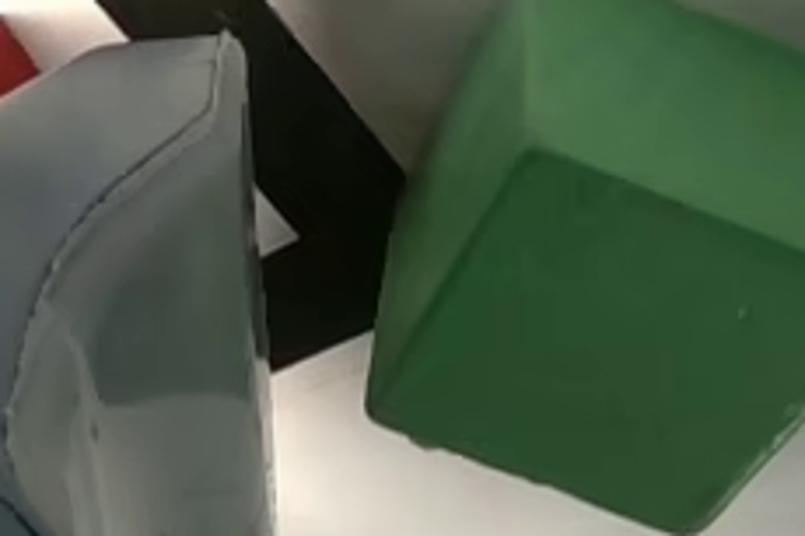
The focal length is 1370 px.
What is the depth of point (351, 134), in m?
0.175
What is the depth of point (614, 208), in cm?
12.4
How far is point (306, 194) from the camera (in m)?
0.182
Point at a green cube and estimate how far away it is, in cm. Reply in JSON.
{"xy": [645, 236], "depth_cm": 12.5}
